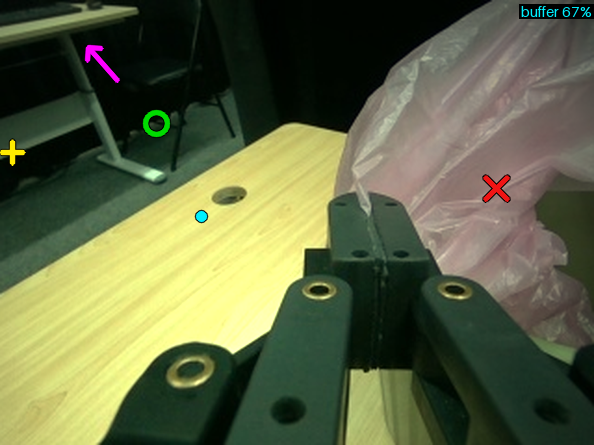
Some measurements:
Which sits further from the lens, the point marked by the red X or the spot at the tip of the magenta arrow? spot at the tip of the magenta arrow
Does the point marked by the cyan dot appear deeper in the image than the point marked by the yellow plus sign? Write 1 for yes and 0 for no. 0
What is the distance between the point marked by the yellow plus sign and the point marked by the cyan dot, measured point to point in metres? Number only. 1.71
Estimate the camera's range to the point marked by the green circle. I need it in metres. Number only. 2.43
